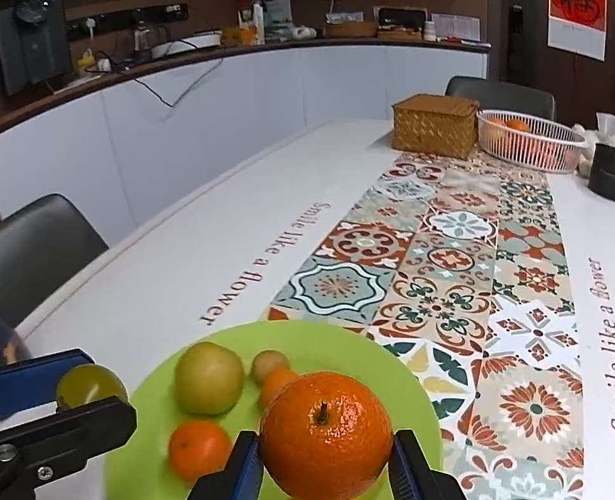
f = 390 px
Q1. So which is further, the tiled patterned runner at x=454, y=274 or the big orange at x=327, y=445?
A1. The tiled patterned runner.

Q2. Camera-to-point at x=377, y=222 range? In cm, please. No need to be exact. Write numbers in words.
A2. Forty-nine centimetres.

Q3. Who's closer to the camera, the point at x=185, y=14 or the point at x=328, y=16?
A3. The point at x=185, y=14.

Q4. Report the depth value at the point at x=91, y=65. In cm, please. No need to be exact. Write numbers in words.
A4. One hundred fourteen centimetres.

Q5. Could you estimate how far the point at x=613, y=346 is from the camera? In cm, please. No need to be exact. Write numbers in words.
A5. Twenty-seven centimetres.

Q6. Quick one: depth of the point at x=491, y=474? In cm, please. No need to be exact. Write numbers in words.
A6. Nineteen centimetres.

